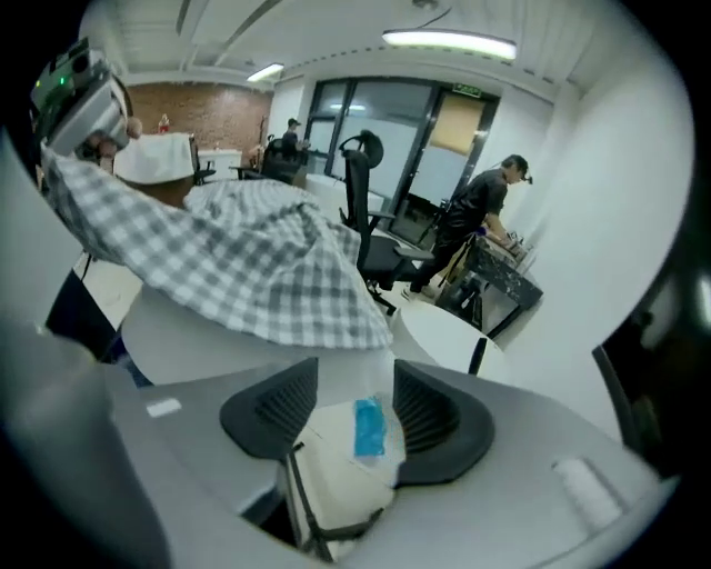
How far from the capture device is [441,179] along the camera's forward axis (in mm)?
2097

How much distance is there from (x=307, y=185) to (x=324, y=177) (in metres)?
0.596

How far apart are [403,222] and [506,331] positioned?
2401 millimetres

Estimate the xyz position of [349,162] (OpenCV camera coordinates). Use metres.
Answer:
(-0.031, -0.573, 0.745)

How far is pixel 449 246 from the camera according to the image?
4.227 ft

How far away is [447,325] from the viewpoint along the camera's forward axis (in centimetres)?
79.3

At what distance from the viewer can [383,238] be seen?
130.6cm

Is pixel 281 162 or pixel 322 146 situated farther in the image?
pixel 322 146

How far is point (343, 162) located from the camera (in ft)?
9.511

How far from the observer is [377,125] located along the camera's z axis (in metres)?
2.240

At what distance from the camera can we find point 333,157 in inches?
116.93

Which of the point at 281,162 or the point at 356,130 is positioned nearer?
the point at 281,162

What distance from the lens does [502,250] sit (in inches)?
43.90

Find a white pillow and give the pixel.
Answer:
(156, 160)

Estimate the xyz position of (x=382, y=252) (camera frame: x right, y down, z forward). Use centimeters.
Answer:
(17.7, -16.3, 108.4)

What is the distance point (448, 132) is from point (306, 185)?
7.678ft

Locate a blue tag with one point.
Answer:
(368, 428)

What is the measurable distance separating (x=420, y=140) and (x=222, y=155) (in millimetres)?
3906

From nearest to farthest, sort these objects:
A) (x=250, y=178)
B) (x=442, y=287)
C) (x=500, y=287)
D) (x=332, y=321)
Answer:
(x=332, y=321)
(x=500, y=287)
(x=250, y=178)
(x=442, y=287)
